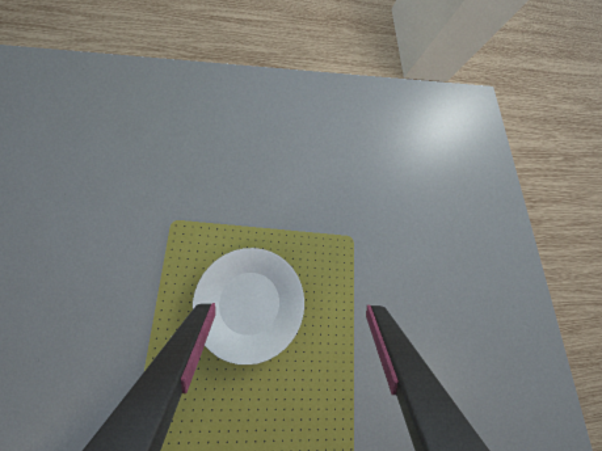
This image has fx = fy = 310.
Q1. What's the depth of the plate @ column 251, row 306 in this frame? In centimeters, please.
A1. 41.8 cm.

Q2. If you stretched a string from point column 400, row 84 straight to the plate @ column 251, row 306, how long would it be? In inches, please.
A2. 18.3 in.

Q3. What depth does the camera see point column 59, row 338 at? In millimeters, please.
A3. 373 mm.

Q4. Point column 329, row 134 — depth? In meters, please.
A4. 0.503 m.

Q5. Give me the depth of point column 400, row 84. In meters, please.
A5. 0.555 m.

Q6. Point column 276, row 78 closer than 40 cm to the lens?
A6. Nope.

